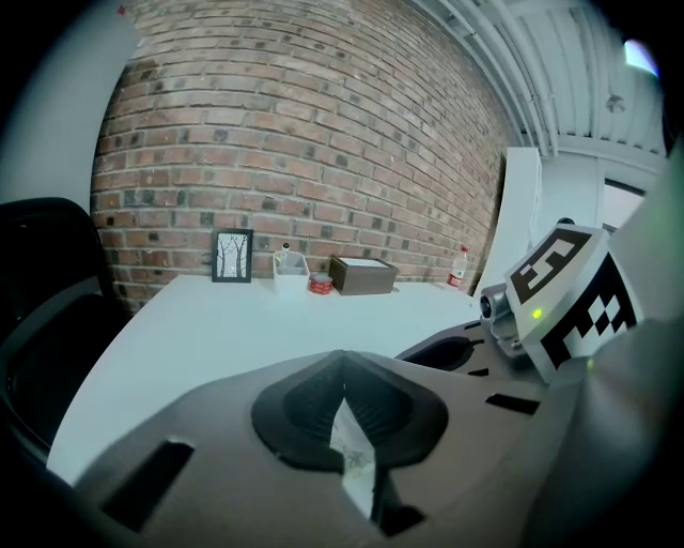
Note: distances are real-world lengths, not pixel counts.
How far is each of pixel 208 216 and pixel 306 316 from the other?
382 mm

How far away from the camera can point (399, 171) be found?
54.2 cm

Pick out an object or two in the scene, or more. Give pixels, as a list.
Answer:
- pack [355,462]

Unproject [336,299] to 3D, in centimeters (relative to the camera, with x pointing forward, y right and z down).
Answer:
(45.2, -1.9, 7.8)

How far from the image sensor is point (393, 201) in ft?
1.902

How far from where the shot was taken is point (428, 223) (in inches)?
27.34

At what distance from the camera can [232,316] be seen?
0.941ft

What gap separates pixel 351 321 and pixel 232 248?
374mm

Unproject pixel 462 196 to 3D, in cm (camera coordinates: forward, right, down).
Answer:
(74.4, 67.7, -42.7)

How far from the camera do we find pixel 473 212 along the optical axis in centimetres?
84.3

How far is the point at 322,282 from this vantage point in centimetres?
45.3

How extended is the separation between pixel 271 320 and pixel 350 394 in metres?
0.264

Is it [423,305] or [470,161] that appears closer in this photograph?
[423,305]

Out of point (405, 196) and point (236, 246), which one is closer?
point (236, 246)

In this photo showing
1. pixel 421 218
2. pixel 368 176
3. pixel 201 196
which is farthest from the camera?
pixel 421 218

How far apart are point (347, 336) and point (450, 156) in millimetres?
934

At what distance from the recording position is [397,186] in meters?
0.562

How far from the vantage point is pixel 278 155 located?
1.237 ft
